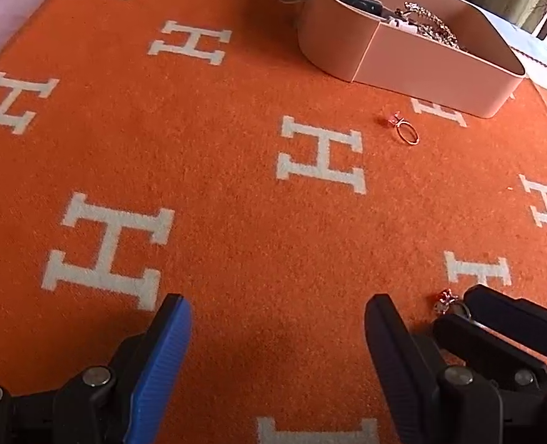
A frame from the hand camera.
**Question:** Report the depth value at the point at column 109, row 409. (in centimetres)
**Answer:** about 7.2 cm

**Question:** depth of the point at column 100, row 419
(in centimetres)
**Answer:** about 6.7 cm

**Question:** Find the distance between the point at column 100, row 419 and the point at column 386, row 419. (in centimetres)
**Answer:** about 10.6 cm

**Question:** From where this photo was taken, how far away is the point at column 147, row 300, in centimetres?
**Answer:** about 13.4 cm

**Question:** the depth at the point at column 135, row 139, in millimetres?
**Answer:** about 170 mm

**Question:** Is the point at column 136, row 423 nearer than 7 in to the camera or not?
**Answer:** yes

